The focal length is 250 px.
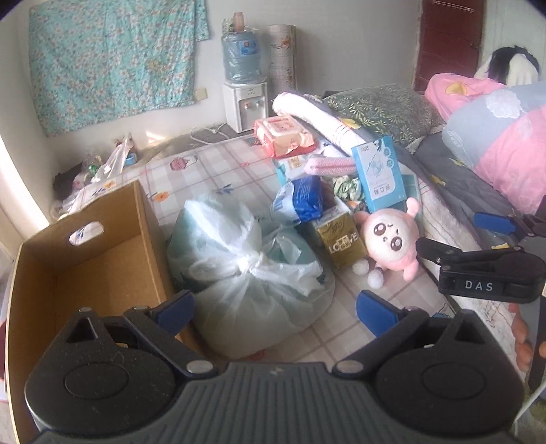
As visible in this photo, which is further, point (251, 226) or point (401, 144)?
point (401, 144)

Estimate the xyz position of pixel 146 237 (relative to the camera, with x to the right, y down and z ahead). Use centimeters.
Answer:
(-17.0, 0.5, 30.2)

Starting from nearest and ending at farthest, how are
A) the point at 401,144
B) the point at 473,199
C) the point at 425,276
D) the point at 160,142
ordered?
the point at 425,276 < the point at 473,199 < the point at 401,144 < the point at 160,142

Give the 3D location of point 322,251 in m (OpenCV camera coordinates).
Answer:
(0.071, 0.028, 0.383)

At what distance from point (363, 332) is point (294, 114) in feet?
2.00

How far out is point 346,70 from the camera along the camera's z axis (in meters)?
1.92

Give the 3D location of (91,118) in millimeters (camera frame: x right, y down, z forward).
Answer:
(-1326, -826, 1334)

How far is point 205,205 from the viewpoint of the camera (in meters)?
0.34

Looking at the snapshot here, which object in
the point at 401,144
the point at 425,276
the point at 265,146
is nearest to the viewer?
the point at 425,276

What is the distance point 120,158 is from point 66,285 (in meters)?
1.38

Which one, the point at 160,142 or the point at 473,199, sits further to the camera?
the point at 160,142

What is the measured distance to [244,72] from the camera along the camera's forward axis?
1500 millimetres

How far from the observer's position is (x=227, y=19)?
1259 millimetres

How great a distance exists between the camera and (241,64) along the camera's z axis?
1448mm

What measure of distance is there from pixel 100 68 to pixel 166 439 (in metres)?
2.00

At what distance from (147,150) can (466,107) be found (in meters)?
2.00

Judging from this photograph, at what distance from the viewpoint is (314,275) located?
305 mm

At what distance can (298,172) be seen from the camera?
511mm

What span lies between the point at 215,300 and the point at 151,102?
1.84 metres

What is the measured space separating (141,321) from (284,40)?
2.01m

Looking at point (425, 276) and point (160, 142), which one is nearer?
point (425, 276)

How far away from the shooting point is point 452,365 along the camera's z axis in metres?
0.05

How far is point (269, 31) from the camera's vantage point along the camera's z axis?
4.712ft
